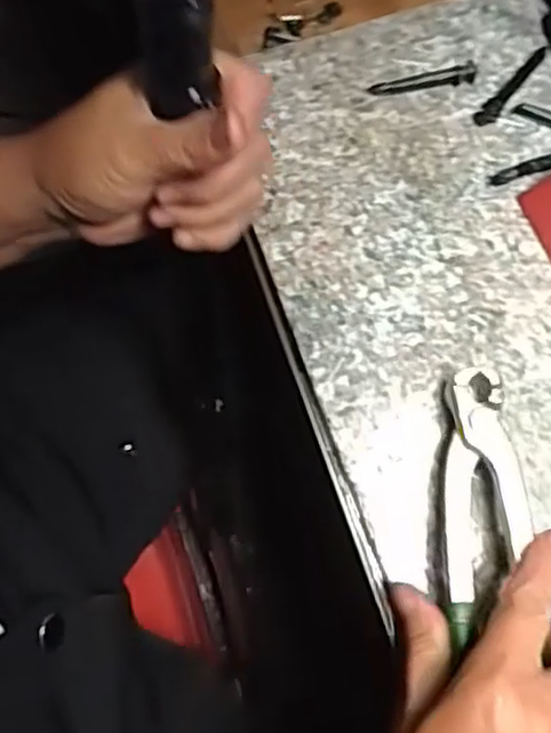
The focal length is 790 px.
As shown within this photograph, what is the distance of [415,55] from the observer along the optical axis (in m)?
0.427

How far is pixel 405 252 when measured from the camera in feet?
1.315

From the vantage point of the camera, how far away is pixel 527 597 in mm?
316

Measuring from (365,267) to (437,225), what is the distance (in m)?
0.045

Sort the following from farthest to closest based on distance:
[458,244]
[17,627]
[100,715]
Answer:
[458,244] > [100,715] > [17,627]

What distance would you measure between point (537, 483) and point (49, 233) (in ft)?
0.835

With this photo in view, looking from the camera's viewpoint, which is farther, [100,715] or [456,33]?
[456,33]

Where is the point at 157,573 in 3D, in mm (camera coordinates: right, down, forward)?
(-93, 161, 630)

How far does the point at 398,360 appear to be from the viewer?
389mm

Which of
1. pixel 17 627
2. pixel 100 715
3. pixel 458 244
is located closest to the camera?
pixel 17 627

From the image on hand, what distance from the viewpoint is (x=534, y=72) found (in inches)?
16.81

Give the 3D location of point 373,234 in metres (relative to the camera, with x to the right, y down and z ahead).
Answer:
(0.050, -0.068, 0.402)

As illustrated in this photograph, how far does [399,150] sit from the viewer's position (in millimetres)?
414

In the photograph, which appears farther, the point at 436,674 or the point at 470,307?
the point at 470,307

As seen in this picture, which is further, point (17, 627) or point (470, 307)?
point (470, 307)

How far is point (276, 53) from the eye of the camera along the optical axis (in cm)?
42.1

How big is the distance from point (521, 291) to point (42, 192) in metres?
0.238

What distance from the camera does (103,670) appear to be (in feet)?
1.232

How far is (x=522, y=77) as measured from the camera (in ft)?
1.399

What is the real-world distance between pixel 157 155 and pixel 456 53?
0.749 feet

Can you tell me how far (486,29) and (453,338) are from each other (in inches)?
7.22

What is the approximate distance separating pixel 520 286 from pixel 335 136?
124 millimetres

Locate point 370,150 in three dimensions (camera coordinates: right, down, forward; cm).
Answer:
(5.1, -11.6, 41.3)
